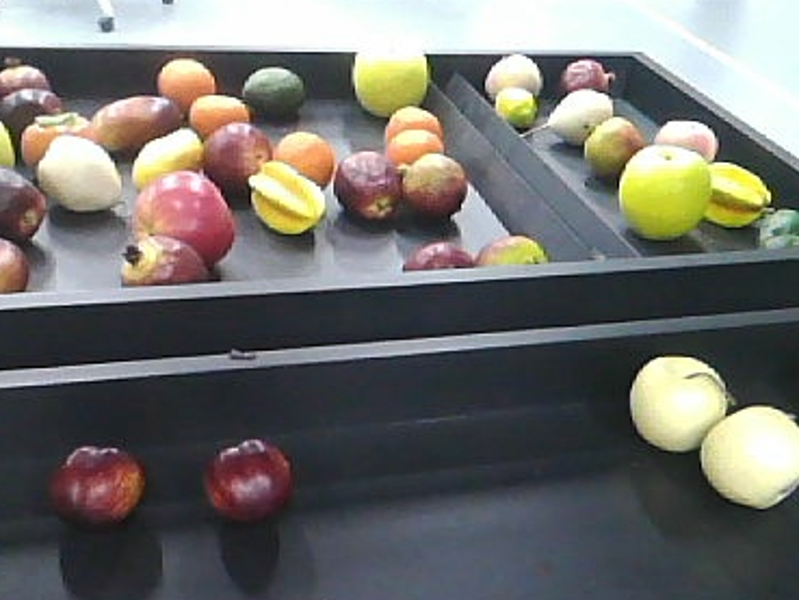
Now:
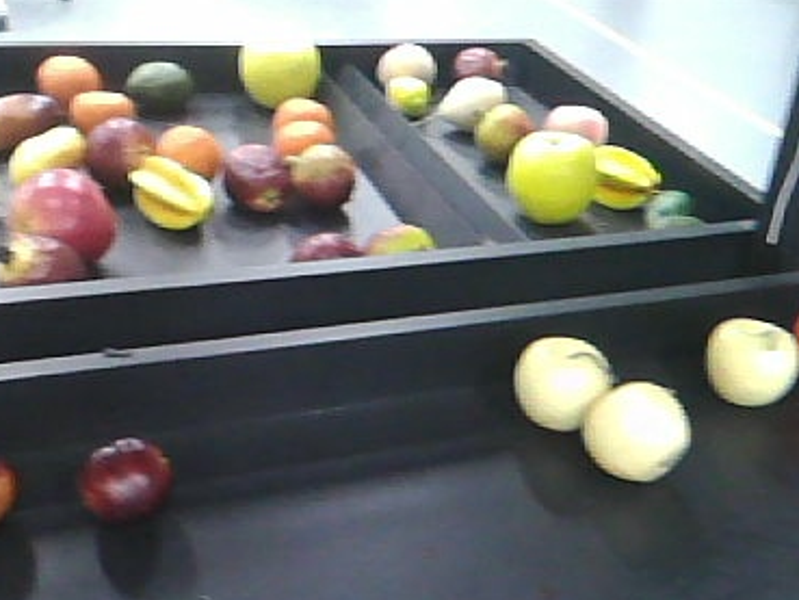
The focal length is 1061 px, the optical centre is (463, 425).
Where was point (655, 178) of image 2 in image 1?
[767, 197]
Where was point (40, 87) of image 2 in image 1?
[161, 90]
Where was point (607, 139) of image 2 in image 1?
[719, 155]
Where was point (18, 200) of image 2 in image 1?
[144, 201]
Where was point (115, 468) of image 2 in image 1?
[240, 469]
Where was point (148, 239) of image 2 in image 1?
[264, 243]
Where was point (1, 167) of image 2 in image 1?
[122, 168]
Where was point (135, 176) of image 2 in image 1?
[253, 180]
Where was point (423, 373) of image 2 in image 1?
[536, 387]
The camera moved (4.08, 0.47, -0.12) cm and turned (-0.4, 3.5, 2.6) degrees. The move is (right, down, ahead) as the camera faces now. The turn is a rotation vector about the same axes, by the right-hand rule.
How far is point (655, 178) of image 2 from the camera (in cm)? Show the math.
Same point in image 1: (767, 197)
Lens distortion: small
Without the rotation = (767, 197) rotated by (0.4, -3.5, -2.6) degrees = (688, 181)
Disparity in x = 688 − 655 = 33 px
Pixels from centre = 688 − 463 = 225 px
Depth = (focal length × move right − pixels from centre × move ahead) ÷ disparity = (1061 × 4.08 − 225 × (-0.12)) ÷ 33 = (4328.88 − (-27)) ÷ 33 = 4355.88 ÷ 33 = 132.0 cm
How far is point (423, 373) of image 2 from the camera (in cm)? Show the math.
Same point in image 1: (536, 387)
Lens distortion: small
Without the rotation = (536, 387) rotated by (0.4, -3.5, -2.6) degrees = (469, 378)
Disparity in x = 469 − 423 = 46 px
Pixels from centre = 469 − 463 = 6 px
Depth = (focal length × move right − pixels from centre × move ahead) ÷ disparity = (1061 × 4.08 − 6 × (-0.12)) ÷ 46 = (4328.88 − (-0.72)) ÷ 46 = 4329.6 ÷ 46 = 94.1 cm
